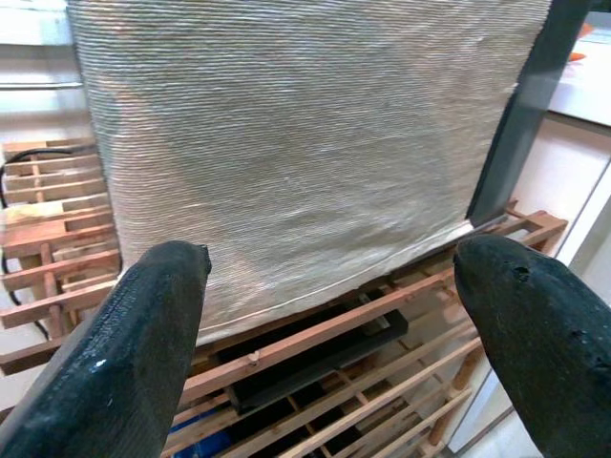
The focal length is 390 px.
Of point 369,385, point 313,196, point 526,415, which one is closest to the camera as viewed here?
point 526,415

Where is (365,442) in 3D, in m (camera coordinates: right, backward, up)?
(0.100, -0.616, -0.355)

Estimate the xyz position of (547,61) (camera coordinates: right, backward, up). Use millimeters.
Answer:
(215, -333, 144)

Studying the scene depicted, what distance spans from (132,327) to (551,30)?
1.265ft

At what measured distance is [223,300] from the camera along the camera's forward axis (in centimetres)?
24.2

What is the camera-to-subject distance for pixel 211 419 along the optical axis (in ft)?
1.36

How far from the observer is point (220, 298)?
240 millimetres

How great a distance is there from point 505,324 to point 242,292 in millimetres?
189

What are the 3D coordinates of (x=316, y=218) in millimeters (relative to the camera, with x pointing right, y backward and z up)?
(8, -256, 4)

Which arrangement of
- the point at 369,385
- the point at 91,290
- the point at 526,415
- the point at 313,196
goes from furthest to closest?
the point at 369,385
the point at 91,290
the point at 313,196
the point at 526,415

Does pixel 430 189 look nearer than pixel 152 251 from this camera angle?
No

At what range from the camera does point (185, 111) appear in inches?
6.98

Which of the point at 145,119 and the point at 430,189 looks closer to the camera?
the point at 145,119

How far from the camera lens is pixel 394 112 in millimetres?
250

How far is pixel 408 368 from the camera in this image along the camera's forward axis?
536mm

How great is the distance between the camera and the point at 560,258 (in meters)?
0.52

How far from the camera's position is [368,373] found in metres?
0.50

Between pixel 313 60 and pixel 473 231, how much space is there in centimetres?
28.2

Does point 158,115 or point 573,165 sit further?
point 573,165

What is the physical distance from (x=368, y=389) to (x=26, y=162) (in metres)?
0.54

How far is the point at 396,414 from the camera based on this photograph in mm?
662

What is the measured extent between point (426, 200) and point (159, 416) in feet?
0.95
